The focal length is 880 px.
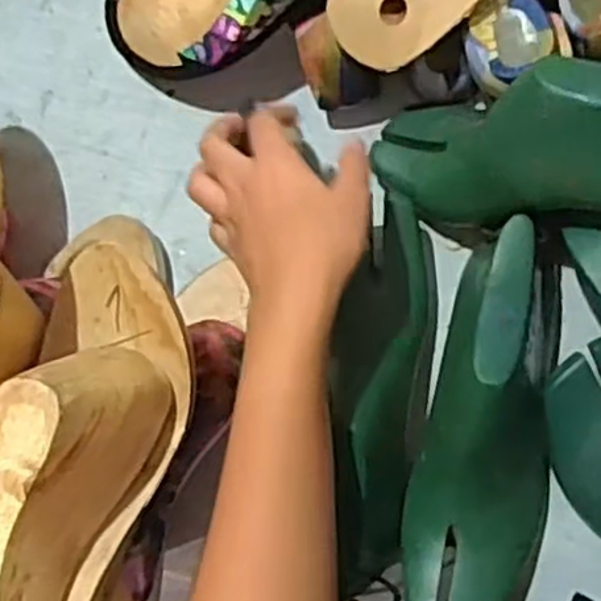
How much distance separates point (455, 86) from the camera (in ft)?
1.81

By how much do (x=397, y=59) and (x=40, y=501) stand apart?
31.6 centimetres

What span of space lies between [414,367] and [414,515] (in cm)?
9.0

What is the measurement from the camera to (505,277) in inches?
18.84

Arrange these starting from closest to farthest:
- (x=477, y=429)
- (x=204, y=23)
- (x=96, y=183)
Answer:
(x=477, y=429), (x=204, y=23), (x=96, y=183)

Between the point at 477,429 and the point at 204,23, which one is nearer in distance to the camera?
the point at 477,429

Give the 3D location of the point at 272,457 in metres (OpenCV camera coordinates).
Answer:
(-0.013, 0.074, 0.406)

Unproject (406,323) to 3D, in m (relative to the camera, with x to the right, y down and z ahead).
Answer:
(0.065, 0.015, 0.526)

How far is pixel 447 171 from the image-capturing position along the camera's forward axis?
0.53 metres

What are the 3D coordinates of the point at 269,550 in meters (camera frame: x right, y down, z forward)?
(-0.014, 0.113, 0.391)

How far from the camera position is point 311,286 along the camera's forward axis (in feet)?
1.40

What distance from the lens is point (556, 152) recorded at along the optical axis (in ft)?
1.49

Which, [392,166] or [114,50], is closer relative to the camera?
[392,166]

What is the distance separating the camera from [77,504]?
15.97 inches

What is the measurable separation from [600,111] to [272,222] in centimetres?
17.0

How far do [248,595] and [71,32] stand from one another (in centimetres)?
42.9

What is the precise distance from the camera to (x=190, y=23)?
555mm

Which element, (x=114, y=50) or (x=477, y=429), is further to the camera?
(x=114, y=50)

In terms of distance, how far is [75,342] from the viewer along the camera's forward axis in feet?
1.56

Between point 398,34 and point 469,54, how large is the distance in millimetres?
44

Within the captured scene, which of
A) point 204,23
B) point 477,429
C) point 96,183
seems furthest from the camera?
point 96,183

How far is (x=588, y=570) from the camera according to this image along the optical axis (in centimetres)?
52.2
